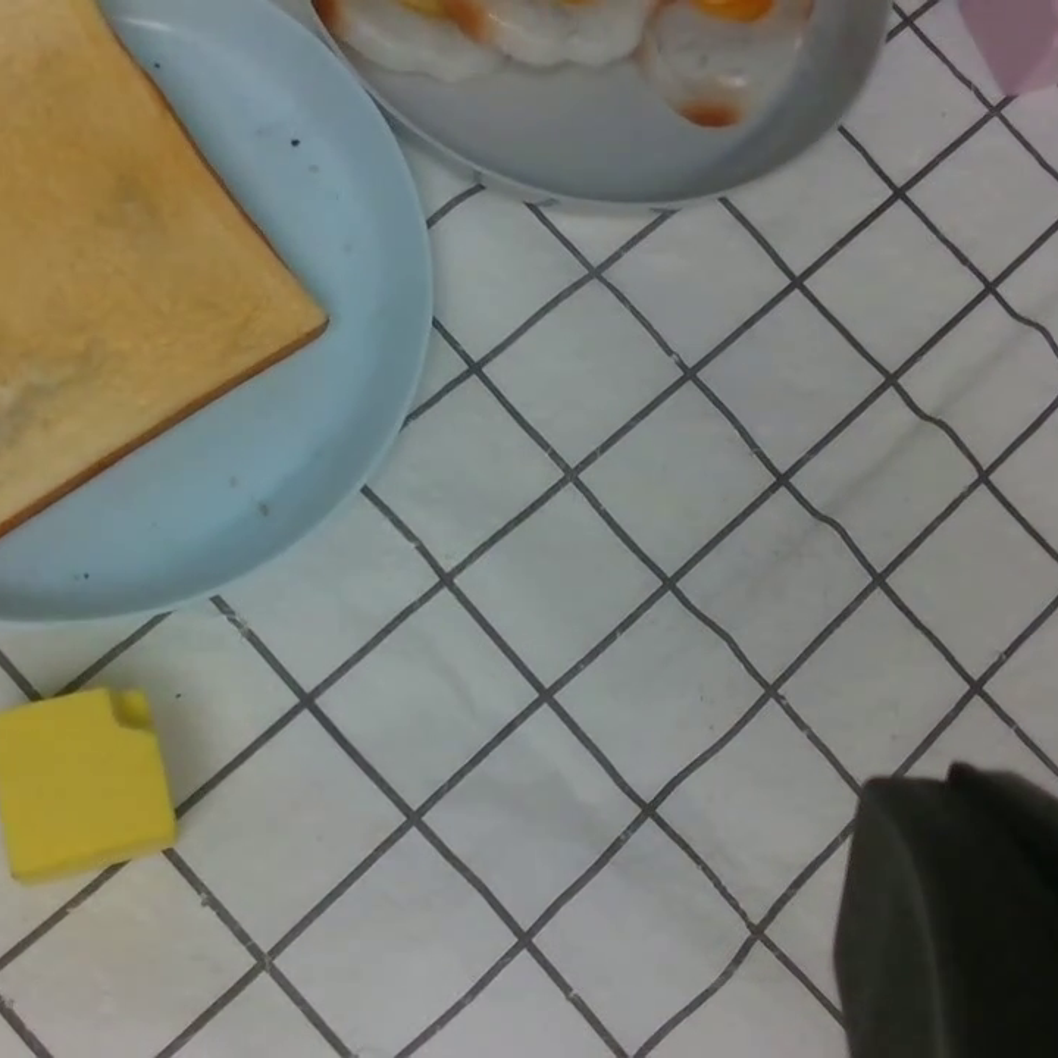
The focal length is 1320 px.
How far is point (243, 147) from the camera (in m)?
0.367
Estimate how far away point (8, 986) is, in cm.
30.3
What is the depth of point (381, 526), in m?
0.348
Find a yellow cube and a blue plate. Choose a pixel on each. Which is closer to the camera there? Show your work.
Yellow cube: pixel (75, 766), depth ≈ 28.6 cm
Blue plate: pixel (219, 494), depth ≈ 34.1 cm
Compare the depths: 28.6 < 34.1
Closer: yellow cube
